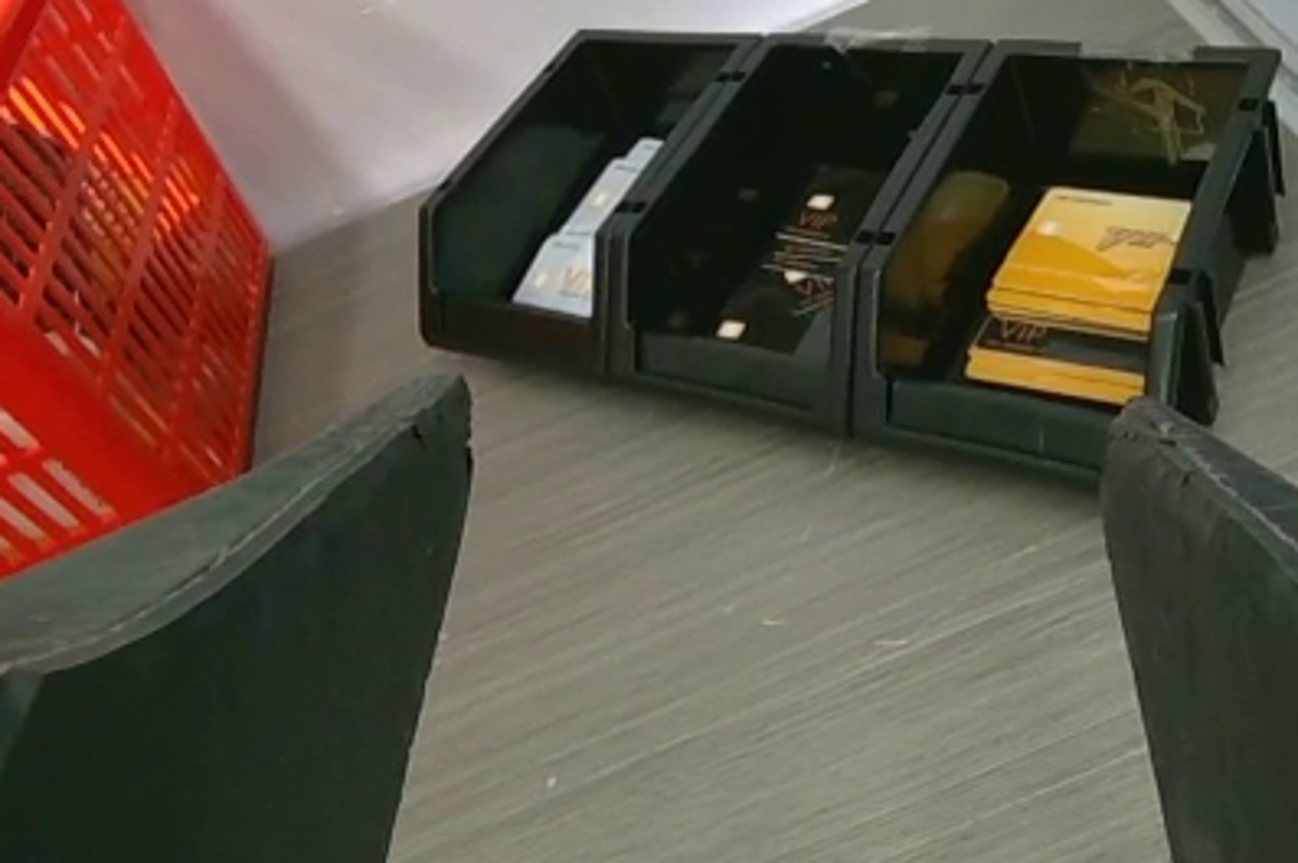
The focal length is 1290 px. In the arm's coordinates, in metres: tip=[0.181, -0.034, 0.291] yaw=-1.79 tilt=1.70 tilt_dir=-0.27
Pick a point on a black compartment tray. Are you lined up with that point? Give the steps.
Black compartment tray: pixel (737, 357)
Going straight down, the gripper lands: below the picture
Gap right in the picture ≈ -0.112 m
Gap up in the picture ≈ 0.264 m
Picture right, in the arm's axes = (cos(yaw), sin(yaw)) = (cos(-1.79), sin(-1.79)) = (-0.217, -0.976)
Picture up, in the arm's axes = (-sin(yaw), cos(yaw)) = (0.976, -0.217)
Move = gap right × picture right + gap up × picture up = -0.112 × (-0.217, -0.976) + 0.264 × (0.976, -0.217) = (0.282, 0.052) m
Goal = tip + move = (0.181, -0.034) + (0.282, 0.052) = (0.463, 0.018) m
Distance to move = √(0.282² + 0.052²) = 0.287 m
Lined up (within 0.02 m)? 0.287 ≥ 0.02, so no
